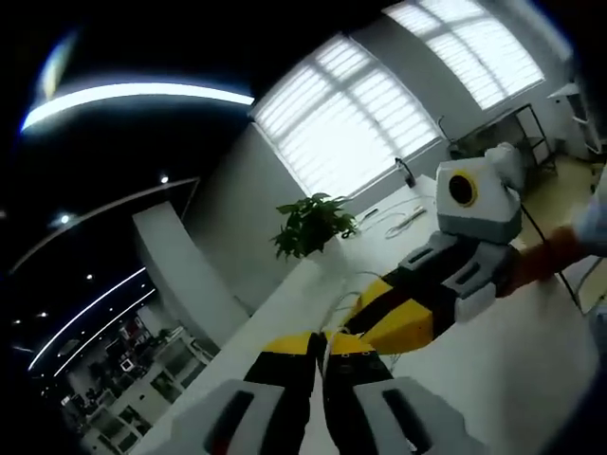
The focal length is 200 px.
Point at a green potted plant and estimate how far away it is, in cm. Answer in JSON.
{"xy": [317, 218], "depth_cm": 81.0}
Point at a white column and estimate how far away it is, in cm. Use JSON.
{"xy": [186, 280], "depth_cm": 221.2}
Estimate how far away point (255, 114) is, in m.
2.34
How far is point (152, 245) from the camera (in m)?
2.00
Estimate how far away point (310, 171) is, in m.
2.44
